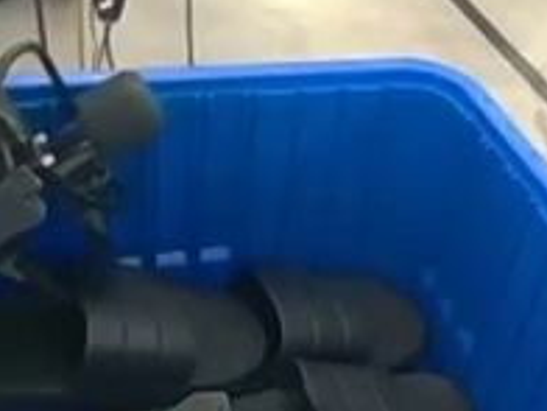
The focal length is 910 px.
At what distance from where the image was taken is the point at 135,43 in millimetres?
2756

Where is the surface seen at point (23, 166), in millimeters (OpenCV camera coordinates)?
(-122, -18, 462)

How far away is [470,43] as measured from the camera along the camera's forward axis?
302.3cm

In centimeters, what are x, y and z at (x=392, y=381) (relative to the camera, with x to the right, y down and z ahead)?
(8.2, 12.1, 60.9)

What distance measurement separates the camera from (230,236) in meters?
0.661

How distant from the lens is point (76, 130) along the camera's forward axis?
0.511m

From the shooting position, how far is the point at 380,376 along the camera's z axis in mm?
611

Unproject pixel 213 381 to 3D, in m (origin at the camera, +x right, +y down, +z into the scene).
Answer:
(-0.039, 0.117, 0.596)

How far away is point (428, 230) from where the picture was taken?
663 mm

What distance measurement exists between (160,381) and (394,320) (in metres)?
0.183

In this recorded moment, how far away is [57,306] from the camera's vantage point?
608mm

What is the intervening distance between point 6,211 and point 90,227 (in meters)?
0.083

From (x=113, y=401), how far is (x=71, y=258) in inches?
3.89

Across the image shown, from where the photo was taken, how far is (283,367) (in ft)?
1.998

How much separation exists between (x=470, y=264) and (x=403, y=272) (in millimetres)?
86

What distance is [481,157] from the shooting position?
23.42 inches

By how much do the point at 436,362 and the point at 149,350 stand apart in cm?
22.0
